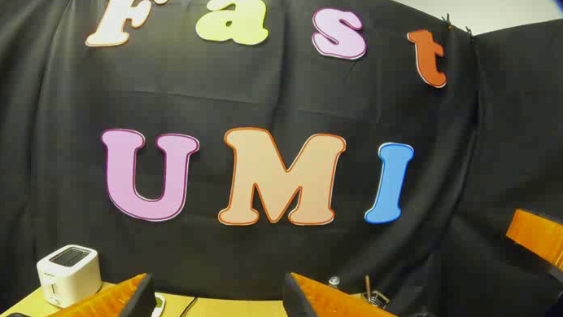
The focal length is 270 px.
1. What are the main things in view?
Colourful letters, dark cloth, white boxy object, table, orange gripper fingers
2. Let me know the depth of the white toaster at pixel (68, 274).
41 cm
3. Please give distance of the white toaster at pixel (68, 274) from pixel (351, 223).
80 cm
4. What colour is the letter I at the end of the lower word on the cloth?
Blue
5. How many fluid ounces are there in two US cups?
There are 16 US fluid ounces in two US cups.
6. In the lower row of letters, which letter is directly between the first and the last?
M
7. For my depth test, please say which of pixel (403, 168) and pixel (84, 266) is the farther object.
pixel (403, 168)
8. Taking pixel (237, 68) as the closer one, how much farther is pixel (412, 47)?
15 cm
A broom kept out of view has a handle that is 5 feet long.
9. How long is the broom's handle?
5 feet
